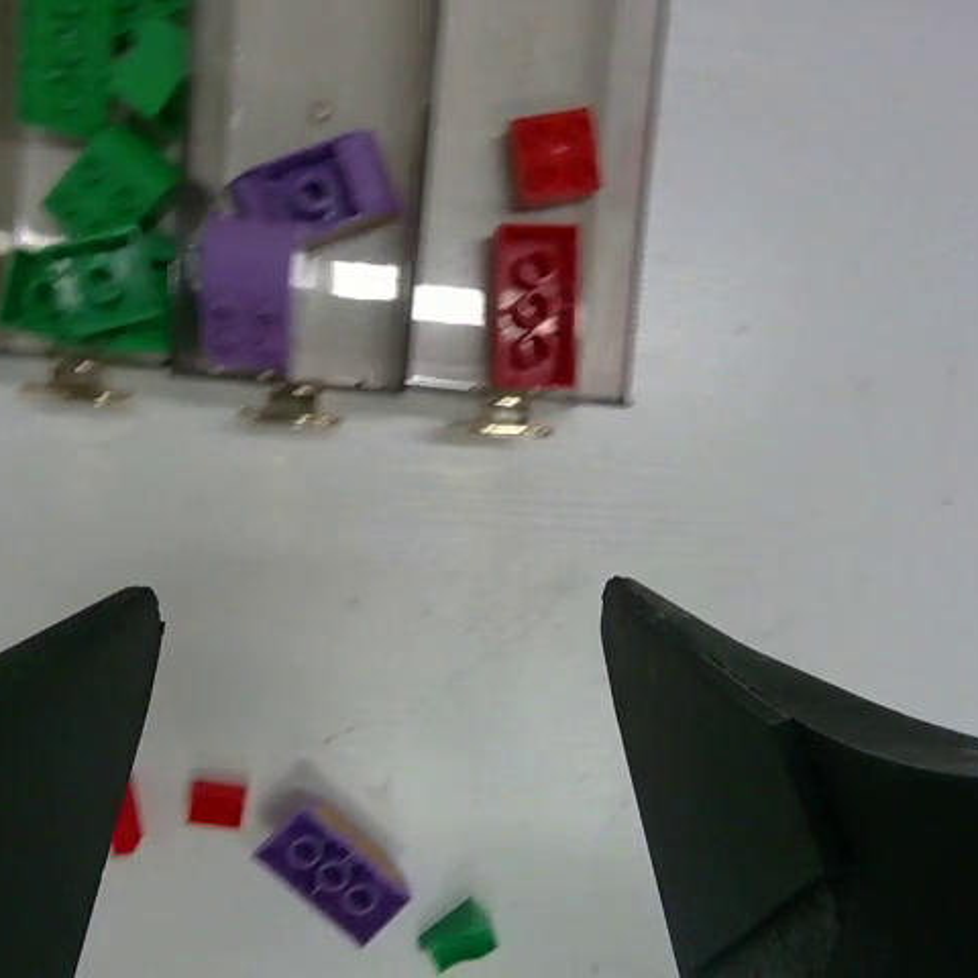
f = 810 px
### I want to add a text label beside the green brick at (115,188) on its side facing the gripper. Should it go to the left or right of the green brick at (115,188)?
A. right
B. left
A

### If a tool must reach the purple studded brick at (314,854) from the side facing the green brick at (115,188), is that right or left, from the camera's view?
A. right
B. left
B

